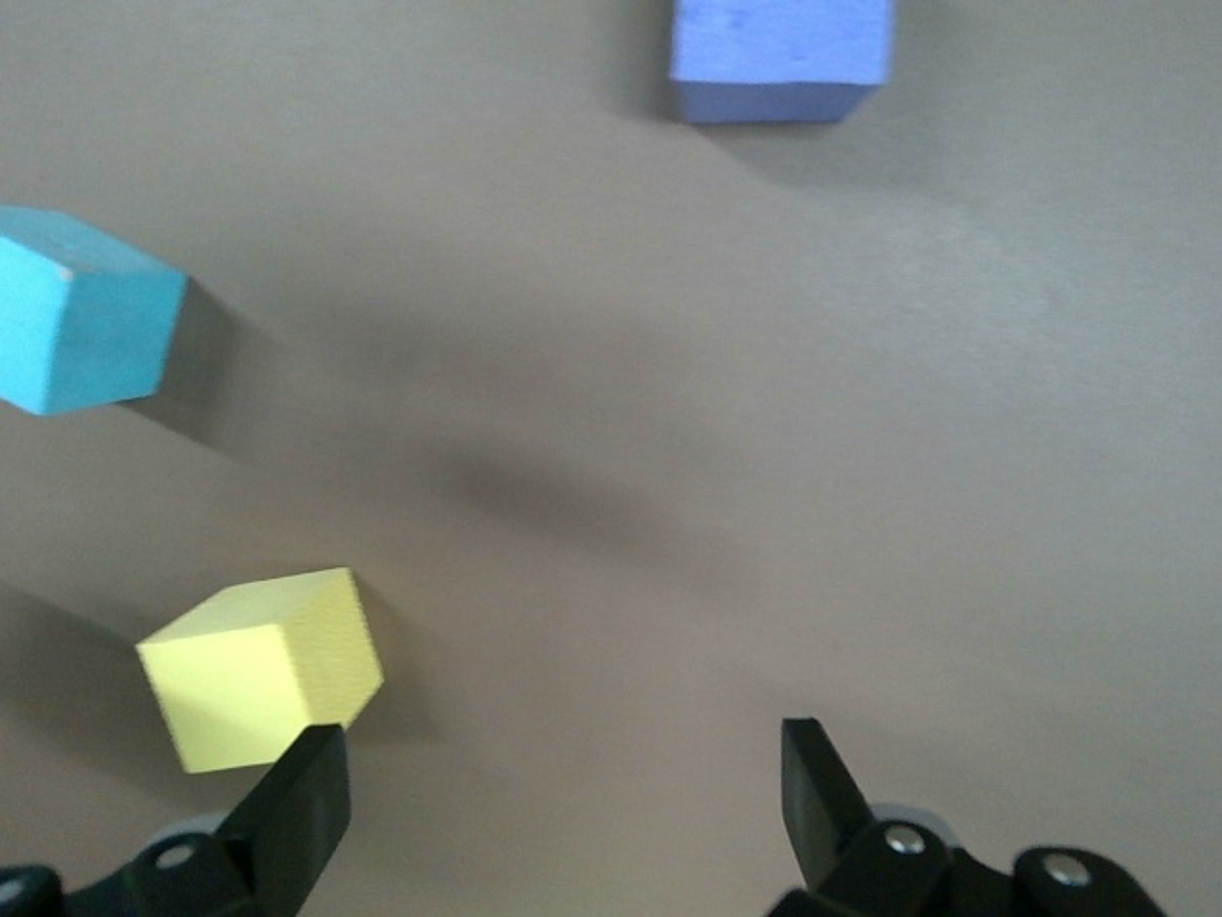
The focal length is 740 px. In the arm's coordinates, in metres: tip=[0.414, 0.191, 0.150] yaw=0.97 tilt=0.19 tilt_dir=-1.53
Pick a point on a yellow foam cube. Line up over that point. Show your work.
Yellow foam cube: pixel (270, 660)
Where the gripper would land: (640, 520)
Gap right in the image ≈ -0.137 m
Gap up in the image ≈ -0.042 m
Image right, in the arm's axes = (cos(yaw), sin(yaw)) = (cos(0.97), sin(0.97)) = (0.565, 0.825)
Image up, in the arm's axes = (-sin(yaw), cos(yaw)) = (-0.825, 0.565)
Move = gap right × image right + gap up × image up = -0.137 × (0.565, 0.825) + (-0.042) × (-0.825, 0.565) = (-0.043, -0.137) m
Target = tip + move = (0.414, 0.191) + (-0.043, -0.137) = (0.371, 0.054) m
Length of the move = √((-0.043)² + (-0.137)²) = 0.144 m
Already lined up (within 0.02 m)? 0.144 ≥ 0.02, so no
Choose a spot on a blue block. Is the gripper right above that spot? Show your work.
Blue block: pixel (90, 304)
Where the gripper would land: (640, 520)
Gap right in the image ≈ -0.202 m
Gap up in the image ≈ 0.092 m
Image right, in the arm's axes = (cos(yaw), sin(yaw)) = (cos(0.97), sin(0.97)) = (0.565, 0.825)
Image up, in the arm's axes = (-sin(yaw), cos(yaw)) = (-0.825, 0.565)
Move = gap right × image right + gap up × image up = -0.202 × (0.565, 0.825) + 0.092 × (-0.825, 0.565) = (-0.190, -0.115) m
Target = tip + move = (0.414, 0.191) + (-0.190, -0.115) = (0.224, 0.076) m
Length of the move = √((-0.190)² + (-0.115)²) = 0.222 m
Lined up (within 0.02 m)? 0.222 ≥ 0.02, so no
